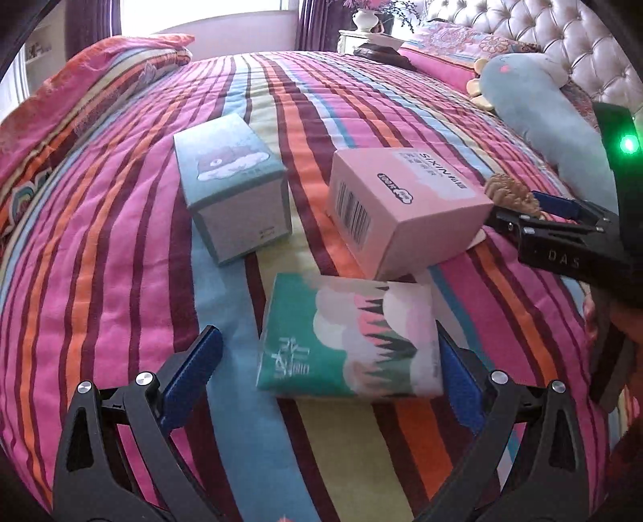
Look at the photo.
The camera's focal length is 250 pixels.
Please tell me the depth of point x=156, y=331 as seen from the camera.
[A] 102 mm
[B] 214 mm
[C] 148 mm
A
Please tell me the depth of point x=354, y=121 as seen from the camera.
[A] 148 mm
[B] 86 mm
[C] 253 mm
C
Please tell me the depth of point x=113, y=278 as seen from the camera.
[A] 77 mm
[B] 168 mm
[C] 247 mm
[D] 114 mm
D
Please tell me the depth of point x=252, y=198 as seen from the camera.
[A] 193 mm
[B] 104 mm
B
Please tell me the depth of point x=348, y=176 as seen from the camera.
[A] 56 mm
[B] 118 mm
B
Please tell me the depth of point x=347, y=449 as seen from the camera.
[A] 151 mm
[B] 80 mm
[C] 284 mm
B
